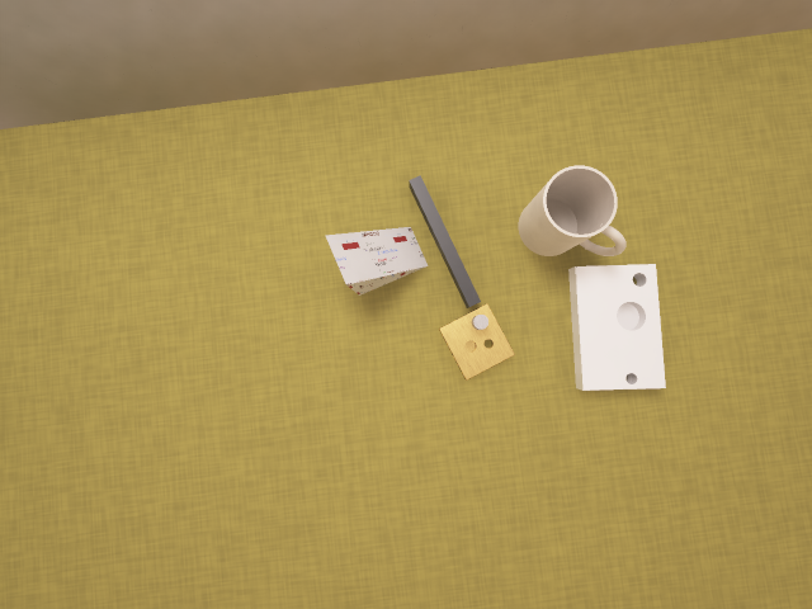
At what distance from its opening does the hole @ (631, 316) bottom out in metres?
Around 0.013 meters.

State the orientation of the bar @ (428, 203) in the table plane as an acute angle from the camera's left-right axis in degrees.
Around 65 degrees.

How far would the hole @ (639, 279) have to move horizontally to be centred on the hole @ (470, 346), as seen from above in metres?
Around 0.208 meters.

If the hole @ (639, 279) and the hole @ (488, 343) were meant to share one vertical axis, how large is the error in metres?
Around 0.188 meters.

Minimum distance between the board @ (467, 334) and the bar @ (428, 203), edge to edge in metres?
Around 0.005 meters.

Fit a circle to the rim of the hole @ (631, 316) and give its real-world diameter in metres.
Around 0.033 meters.

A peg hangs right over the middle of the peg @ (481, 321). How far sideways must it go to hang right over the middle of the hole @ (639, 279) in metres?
Around 0.190 meters.

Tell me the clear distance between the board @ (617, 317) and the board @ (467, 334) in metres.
Around 0.071 meters.

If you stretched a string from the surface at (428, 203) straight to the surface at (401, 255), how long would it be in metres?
Around 0.071 meters.

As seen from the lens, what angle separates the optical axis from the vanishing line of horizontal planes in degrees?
Around 85 degrees.

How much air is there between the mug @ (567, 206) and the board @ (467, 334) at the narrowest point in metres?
Around 0.085 meters.

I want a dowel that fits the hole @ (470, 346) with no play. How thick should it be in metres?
Around 0.014 meters.

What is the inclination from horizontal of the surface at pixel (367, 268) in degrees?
Around 48 degrees.

